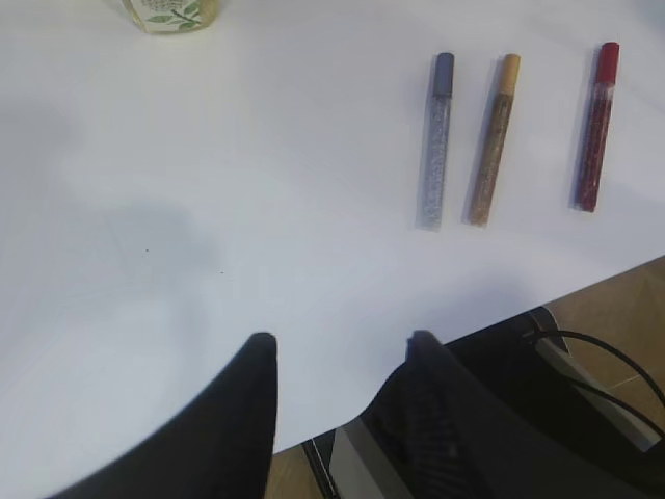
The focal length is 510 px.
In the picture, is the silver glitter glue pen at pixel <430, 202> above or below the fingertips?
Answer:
above
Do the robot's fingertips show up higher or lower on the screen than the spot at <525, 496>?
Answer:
higher
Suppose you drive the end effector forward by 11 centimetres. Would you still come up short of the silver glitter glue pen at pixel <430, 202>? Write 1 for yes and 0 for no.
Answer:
1
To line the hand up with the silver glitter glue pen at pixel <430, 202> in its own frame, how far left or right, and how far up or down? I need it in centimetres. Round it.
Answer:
7 centimetres right / 4 centimetres down
